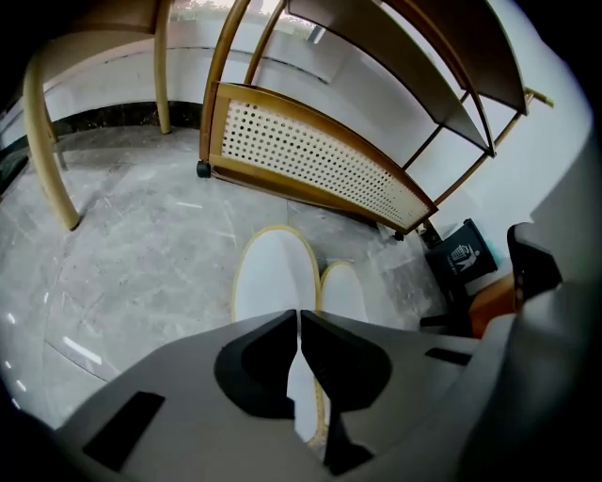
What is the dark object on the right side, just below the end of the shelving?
It looks like a small black bin or container with a pale symbol printed on its side.
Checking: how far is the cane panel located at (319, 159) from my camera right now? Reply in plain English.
The camera sees the cane panel located at (319, 159) at a depth of 9.9 in.
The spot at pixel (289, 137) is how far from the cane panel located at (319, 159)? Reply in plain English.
distance from the cane panel located at (319, 159) to the spot at pixel (289, 137) is roughly 2.8 in
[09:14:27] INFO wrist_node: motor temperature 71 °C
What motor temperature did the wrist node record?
The wrist node recorded a motor temperature of 71 °C.
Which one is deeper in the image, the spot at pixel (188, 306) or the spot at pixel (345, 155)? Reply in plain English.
Out of the spot at pixel (345, 155) and the spot at pixel (188, 306), the one further from the camera is the spot at pixel (345, 155).
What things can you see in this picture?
I can see a wooden rack on wheels, pale wooden furniture legs, white shapes with yellowish edges on a grey tiled floor, a dark bin-like container and part of a grey and black gripper.
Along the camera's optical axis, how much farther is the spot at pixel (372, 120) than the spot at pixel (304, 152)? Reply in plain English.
The offset in depth of the spot at pixel (372, 120) relative to the spot at pixel (304, 152) is 6.6 in.
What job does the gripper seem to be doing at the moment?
Unclear; perhaps approaching the white objects below
